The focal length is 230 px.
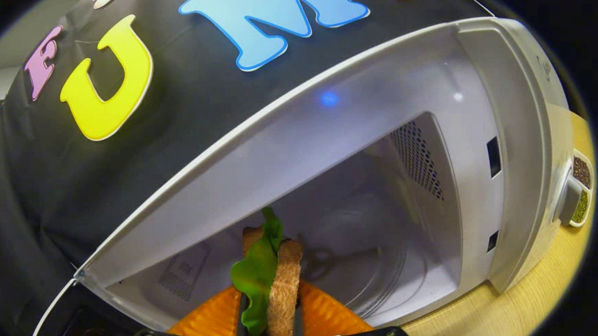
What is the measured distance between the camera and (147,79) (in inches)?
13.08

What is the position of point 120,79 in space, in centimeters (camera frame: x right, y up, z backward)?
(-37.3, 23.9, -32.5)

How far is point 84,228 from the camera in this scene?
37.5 centimetres

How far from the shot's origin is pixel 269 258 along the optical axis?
0.365ft

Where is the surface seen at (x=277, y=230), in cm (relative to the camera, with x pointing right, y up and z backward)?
(-1.3, -4.3, -12.9)

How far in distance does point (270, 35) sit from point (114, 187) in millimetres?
511

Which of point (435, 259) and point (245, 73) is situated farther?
point (245, 73)

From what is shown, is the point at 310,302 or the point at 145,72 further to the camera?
the point at 145,72

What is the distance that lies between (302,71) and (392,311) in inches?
16.63

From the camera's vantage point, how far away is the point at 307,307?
91 millimetres

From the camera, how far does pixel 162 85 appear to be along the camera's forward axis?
1.152 feet

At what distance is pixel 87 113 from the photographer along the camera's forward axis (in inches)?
12.80

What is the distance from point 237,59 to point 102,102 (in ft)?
1.059

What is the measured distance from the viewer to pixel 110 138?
1.160ft

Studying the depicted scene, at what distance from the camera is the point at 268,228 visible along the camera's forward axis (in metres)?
0.127

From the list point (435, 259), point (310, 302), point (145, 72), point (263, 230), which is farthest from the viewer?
point (145, 72)

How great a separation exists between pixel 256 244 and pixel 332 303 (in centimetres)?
5.6
